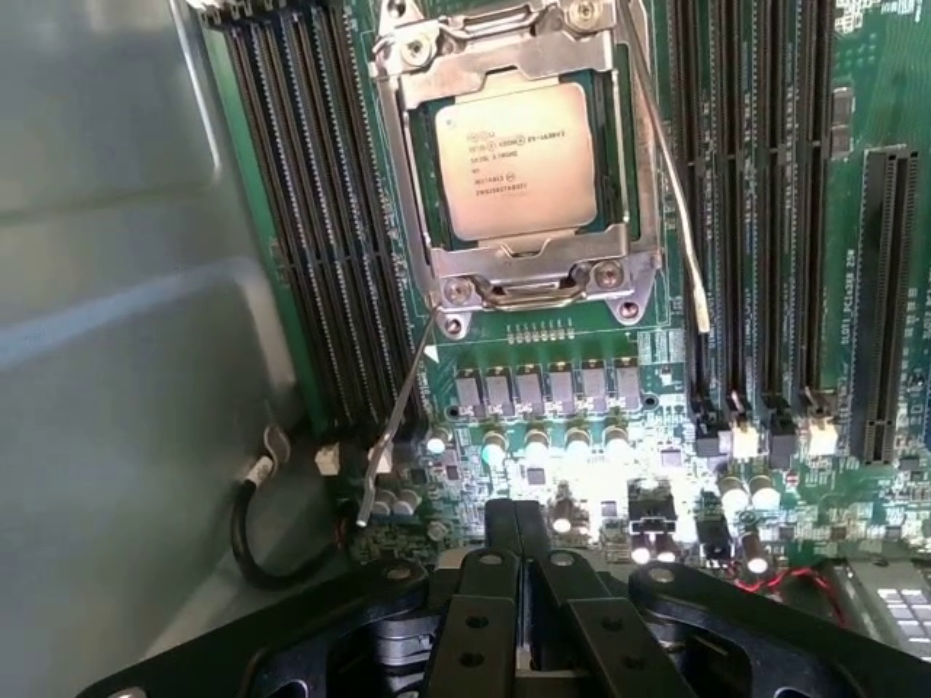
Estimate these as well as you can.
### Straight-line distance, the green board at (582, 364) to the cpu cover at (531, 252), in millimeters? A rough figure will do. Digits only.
40

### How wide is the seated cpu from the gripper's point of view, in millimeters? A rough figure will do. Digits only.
43

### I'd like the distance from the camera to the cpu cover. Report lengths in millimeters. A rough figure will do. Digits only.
169

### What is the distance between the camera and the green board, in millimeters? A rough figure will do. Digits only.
182

